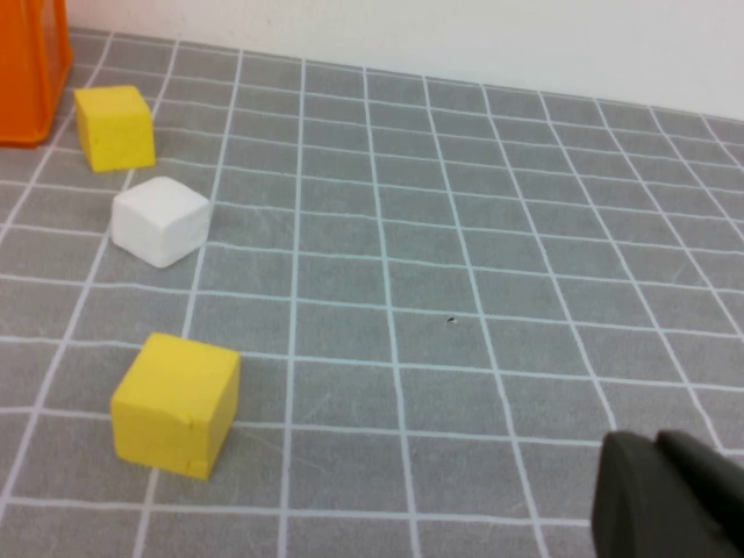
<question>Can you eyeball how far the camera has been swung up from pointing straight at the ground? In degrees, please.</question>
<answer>Approx. 51 degrees.</answer>
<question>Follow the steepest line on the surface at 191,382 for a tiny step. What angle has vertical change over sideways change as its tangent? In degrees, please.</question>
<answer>Approx. 1 degree.</answer>
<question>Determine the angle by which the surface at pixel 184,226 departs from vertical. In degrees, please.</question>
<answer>Approx. 1 degree.</answer>
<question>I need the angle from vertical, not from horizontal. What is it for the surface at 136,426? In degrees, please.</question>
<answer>Approx. 0 degrees.</answer>
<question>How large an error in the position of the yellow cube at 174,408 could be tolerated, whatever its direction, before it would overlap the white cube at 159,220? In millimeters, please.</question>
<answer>Approx. 79 mm.</answer>
